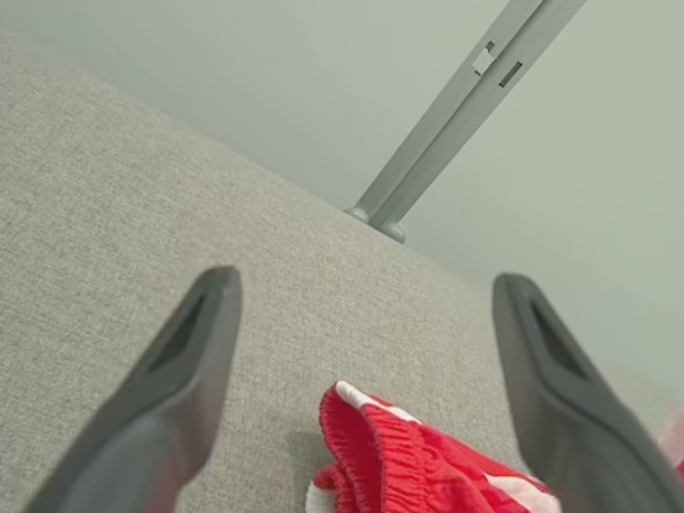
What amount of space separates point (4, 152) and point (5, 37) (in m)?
0.115

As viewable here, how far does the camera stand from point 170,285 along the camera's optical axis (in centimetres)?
28.1

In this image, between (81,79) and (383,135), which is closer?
(81,79)

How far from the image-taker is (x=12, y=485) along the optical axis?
0.602ft

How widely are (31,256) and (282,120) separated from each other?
471 mm

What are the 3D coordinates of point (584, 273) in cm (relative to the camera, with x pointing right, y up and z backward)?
(32.6, -2.4, -85.5)

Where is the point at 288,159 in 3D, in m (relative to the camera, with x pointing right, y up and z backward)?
(-0.060, 0.109, -0.722)

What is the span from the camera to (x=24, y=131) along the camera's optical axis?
0.987 ft

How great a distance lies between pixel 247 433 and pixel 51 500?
18.5 centimetres

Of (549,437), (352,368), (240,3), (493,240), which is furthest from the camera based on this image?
(493,240)

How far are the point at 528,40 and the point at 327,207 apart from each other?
376 mm

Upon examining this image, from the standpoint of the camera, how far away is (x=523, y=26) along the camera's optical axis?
26.32 inches

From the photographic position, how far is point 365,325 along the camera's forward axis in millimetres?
350

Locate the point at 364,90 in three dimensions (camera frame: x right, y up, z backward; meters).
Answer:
(0.024, 0.177, -0.682)

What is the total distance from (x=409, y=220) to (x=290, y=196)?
40.6 cm

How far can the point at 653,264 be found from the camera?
2.794ft

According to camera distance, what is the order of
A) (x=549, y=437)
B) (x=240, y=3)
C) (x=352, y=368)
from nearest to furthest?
(x=549, y=437) → (x=352, y=368) → (x=240, y=3)

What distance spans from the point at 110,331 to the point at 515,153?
0.607 m

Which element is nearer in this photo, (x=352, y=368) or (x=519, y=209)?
(x=352, y=368)

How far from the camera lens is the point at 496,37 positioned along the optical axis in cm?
67.4

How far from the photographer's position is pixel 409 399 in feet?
1.051

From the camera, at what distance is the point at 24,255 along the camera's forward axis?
246 mm

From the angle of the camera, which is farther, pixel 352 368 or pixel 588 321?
pixel 588 321
